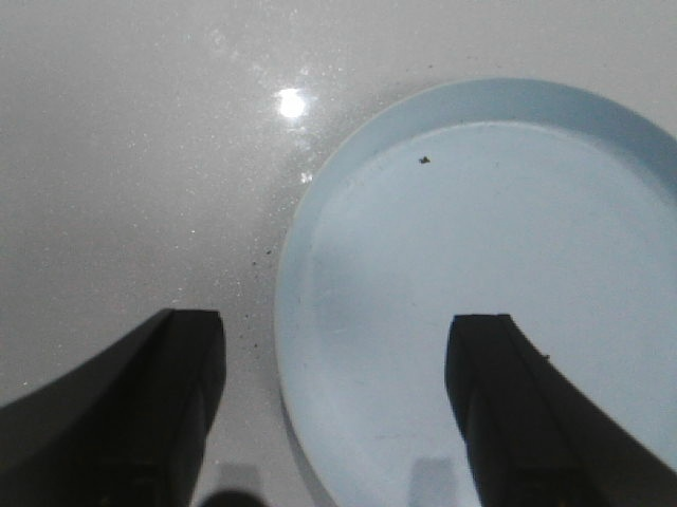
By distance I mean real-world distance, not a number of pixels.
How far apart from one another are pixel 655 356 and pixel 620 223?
55 mm

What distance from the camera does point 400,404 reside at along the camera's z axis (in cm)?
19.6

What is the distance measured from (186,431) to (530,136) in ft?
0.643

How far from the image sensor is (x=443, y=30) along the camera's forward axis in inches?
9.45

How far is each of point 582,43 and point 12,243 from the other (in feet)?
0.852

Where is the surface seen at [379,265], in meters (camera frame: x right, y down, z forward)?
(0.016, 0.014, 0.210)

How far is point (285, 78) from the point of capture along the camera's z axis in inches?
9.04

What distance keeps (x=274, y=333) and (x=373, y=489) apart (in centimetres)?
6.7

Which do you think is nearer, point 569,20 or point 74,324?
point 74,324

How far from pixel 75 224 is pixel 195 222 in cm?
4.7

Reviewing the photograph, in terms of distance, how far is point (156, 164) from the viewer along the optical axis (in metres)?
0.216

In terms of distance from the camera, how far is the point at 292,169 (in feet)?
0.717

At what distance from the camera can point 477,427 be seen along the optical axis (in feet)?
0.289

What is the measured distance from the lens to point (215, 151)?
0.719 ft

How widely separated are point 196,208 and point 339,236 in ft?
0.195

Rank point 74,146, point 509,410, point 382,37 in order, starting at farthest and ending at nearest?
point 382,37 → point 74,146 → point 509,410

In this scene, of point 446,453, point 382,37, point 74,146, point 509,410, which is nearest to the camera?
point 509,410

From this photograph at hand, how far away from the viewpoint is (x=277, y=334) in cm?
18.7

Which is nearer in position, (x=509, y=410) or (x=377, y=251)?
(x=509, y=410)

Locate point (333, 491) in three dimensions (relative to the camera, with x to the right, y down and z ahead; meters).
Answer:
(-0.002, 0.091, 0.181)

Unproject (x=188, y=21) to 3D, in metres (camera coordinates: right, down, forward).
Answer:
(-0.068, -0.094, 0.235)

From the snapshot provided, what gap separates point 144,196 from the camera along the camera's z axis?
212mm
